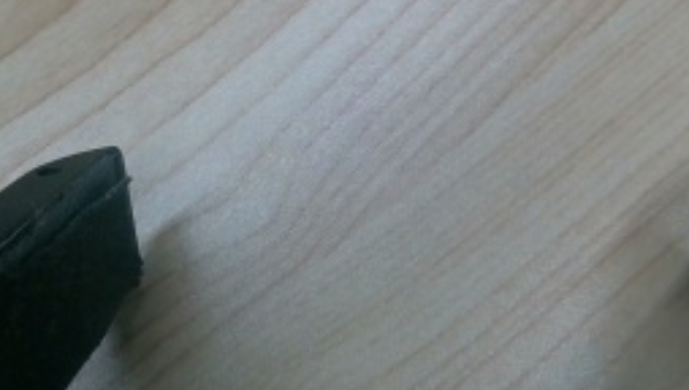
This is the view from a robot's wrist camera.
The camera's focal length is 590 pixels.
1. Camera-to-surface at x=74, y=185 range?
approximately 7.5 cm
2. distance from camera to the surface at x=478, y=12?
approximately 11.4 cm
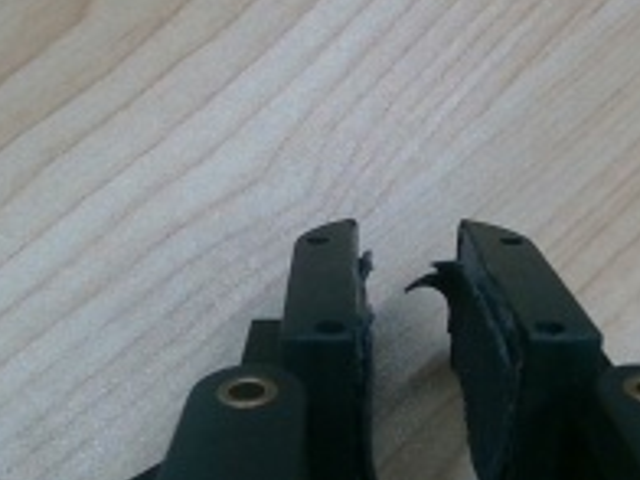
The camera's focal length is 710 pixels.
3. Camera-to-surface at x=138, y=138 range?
approximately 13.3 cm
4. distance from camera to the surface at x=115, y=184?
approximately 12.9 cm
